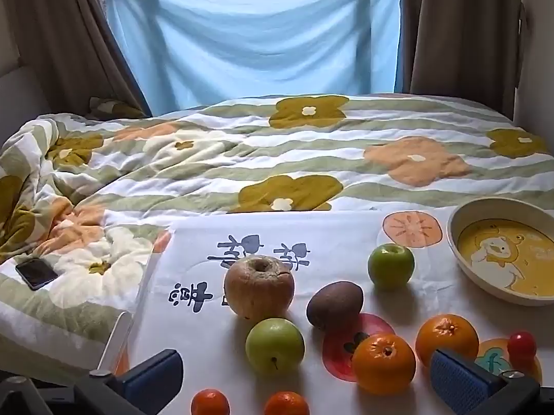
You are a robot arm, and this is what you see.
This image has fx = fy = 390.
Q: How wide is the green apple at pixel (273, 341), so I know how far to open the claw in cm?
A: 5.4 cm
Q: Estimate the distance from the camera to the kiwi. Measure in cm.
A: 38.8 cm
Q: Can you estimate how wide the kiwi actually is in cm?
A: 6.3 cm
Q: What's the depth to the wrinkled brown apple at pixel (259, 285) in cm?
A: 37.3 cm
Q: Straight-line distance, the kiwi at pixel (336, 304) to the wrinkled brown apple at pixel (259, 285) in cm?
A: 8.0 cm
